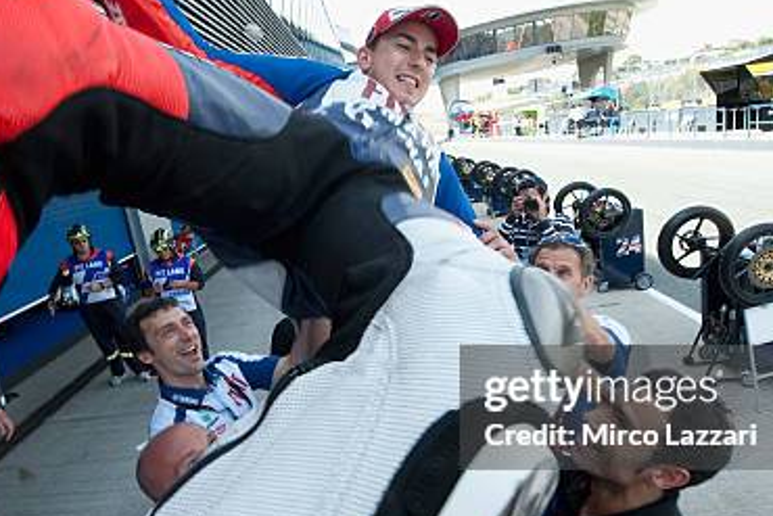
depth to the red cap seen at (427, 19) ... 181.4 cm
